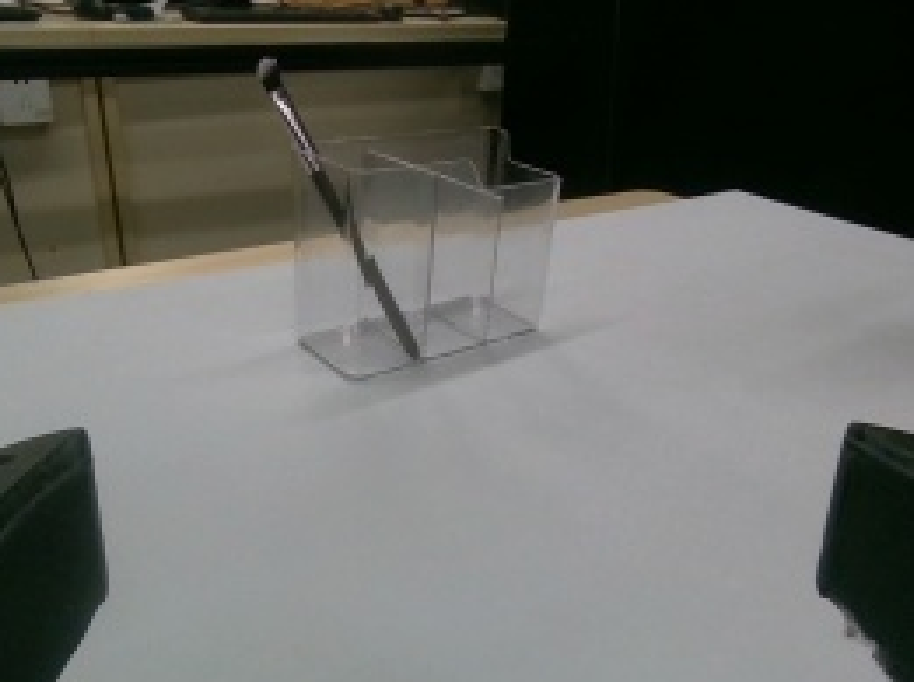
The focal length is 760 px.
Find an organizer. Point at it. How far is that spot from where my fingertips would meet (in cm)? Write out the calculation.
Where the fingertips would meet: at (451, 455), depth ~ 11.4 cm
Organizer: at (449, 204), depth ~ 34.8 cm
Forward = object depth - fingertip depth = 34.8 - 11.4 = 23.4 cm
Right of the fingertips ~ 1.9 cm
Down from the fingertips ~ -10.0 cm
Distance = sqrt(forward**2 + right**2 + down**2) = sqrt(23.4**2 + 1.9**2 + (-10.0)**2) = 25.5 cm
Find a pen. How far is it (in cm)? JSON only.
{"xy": [267, 71], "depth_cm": 34.1}
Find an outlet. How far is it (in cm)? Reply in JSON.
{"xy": [15, 99], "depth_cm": 127.7}
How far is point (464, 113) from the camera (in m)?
1.849
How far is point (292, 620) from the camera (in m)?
0.231
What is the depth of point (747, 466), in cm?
31.3
